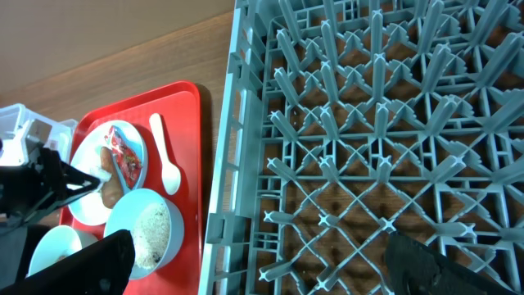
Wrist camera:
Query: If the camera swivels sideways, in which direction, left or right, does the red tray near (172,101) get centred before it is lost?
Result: Left.
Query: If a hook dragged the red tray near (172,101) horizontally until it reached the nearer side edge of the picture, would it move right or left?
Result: Left.
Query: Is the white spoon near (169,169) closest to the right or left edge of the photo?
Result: Left.
